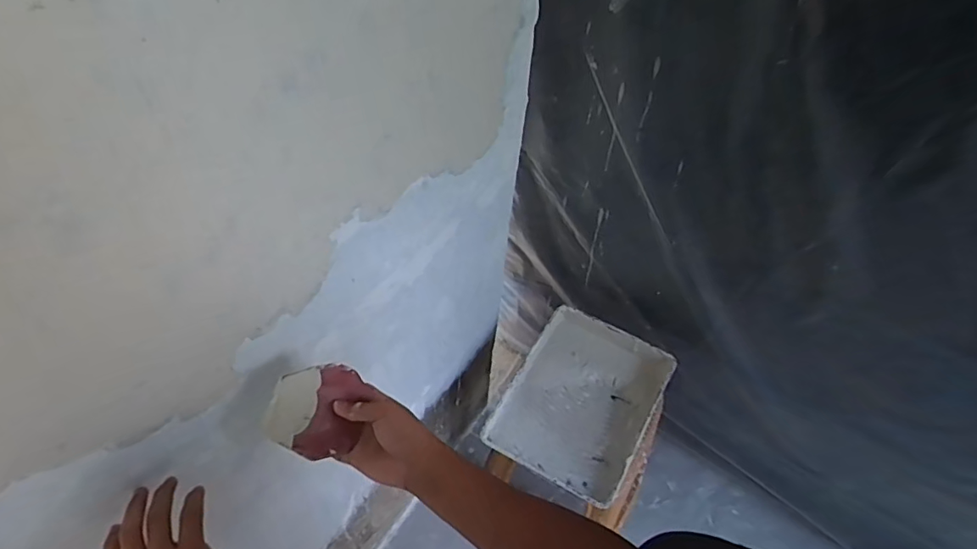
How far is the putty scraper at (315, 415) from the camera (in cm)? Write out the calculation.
Edges: (342, 364), (300, 456)
True size ≈ 10.2 cm
Size in the image = √((342 - 300)² + (456 - 364)²) = 101 px
Focal length ≈ 520 px
Distance = focal length × true size / size in the image = 520 × 10.2 / 101 = 52.5 cm
